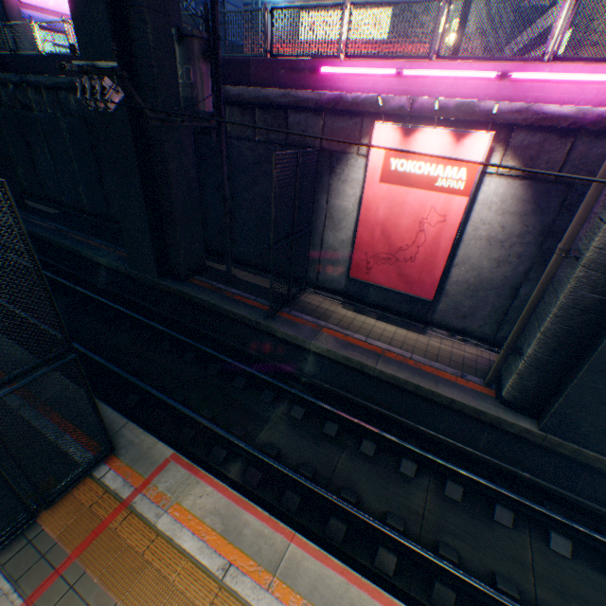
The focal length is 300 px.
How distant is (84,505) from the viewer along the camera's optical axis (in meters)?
4.97

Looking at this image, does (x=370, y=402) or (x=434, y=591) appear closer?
(x=434, y=591)

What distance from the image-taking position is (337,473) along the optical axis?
6988 millimetres

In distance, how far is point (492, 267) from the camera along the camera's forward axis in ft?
27.6

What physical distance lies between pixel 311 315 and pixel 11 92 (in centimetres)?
1916

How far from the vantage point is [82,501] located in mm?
5016

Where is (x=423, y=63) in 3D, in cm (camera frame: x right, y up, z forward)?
(298, 590, 748)

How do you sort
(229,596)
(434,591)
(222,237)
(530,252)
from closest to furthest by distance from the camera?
(229,596) < (434,591) < (530,252) < (222,237)

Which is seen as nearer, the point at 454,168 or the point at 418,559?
the point at 418,559

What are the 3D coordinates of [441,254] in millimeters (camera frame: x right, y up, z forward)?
(3777, 1328, 8250)

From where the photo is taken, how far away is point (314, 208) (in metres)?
10.2

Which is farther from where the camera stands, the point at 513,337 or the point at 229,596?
the point at 513,337

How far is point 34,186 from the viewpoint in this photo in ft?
59.5

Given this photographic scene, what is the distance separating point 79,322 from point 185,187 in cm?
619

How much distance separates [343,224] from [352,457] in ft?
22.5

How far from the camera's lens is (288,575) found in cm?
443

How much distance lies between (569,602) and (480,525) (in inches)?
61.0

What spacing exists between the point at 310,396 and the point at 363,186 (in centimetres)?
640

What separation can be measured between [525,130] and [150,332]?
1201cm

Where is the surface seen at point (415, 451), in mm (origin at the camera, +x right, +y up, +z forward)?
(2695, -3559, 7277)

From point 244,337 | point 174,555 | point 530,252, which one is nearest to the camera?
point 174,555

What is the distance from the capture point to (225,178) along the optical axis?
9.66 metres

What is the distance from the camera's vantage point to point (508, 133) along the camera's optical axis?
276 inches
